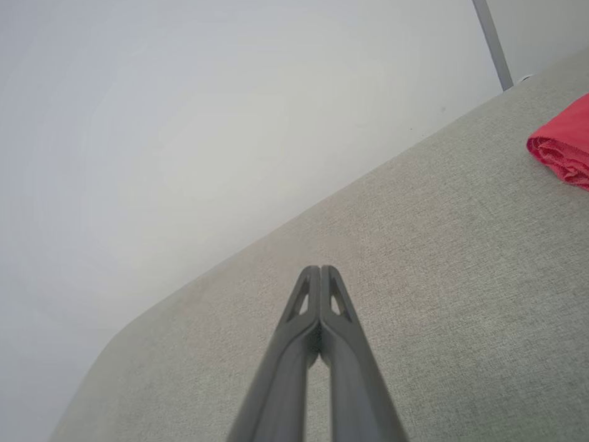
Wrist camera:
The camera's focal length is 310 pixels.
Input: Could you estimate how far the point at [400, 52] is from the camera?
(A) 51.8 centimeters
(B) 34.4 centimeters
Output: (A) 51.8 centimeters
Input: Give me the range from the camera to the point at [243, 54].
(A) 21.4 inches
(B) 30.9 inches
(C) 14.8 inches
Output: (A) 21.4 inches
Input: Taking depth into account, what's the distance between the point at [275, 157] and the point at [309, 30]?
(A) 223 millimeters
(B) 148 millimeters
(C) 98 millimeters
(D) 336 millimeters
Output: (A) 223 millimeters
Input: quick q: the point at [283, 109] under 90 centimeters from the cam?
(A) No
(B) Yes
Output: (B) Yes
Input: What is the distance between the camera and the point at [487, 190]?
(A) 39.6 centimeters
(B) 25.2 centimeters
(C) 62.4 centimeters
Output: (B) 25.2 centimeters
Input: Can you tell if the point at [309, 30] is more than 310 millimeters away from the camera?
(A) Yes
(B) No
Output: (A) Yes
